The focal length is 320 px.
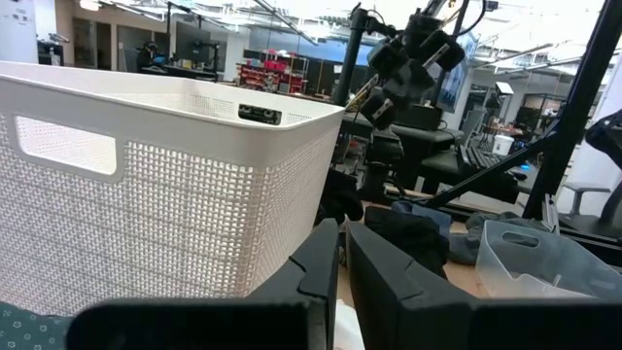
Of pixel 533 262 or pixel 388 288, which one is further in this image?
pixel 533 262

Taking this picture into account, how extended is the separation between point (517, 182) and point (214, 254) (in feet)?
2.658

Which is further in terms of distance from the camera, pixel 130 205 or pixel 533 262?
pixel 533 262

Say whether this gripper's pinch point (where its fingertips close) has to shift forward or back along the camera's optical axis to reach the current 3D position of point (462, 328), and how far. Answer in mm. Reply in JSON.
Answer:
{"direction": "back", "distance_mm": 70}

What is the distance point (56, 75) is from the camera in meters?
0.332

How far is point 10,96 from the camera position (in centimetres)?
19.9

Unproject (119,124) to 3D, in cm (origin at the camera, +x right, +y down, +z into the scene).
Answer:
(-12.0, -3.3, 19.2)

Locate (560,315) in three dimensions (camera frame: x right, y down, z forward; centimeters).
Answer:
(2.8, 1.6, 3.5)

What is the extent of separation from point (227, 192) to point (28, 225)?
16.5 centimetres

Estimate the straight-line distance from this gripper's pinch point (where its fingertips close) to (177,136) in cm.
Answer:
12.9

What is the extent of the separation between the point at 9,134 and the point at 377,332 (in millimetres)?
264

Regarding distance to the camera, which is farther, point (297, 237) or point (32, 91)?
point (297, 237)

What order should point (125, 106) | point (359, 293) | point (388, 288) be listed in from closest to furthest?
point (388, 288)
point (359, 293)
point (125, 106)

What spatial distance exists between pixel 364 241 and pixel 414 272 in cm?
2.1

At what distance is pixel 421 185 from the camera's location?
3.003 ft

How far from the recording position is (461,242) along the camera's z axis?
52.9 centimetres

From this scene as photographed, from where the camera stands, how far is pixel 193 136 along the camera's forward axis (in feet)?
0.611

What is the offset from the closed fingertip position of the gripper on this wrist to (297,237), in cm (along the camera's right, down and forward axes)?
(-2.8, 4.9, 25.0)

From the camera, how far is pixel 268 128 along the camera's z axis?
18.1 centimetres

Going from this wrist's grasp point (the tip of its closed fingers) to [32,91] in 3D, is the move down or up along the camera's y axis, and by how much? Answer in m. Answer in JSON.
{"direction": "up", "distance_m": 0.073}

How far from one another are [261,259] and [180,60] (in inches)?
136.24

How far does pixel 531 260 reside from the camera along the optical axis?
19.09 inches

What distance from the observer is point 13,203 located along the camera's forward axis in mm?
227

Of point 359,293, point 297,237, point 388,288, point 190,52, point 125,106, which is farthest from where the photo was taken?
point 190,52

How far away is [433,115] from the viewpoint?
1.100m

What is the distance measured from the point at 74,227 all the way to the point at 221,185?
124mm

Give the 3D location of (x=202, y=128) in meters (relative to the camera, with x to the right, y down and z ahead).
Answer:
(-0.065, -0.028, 0.183)
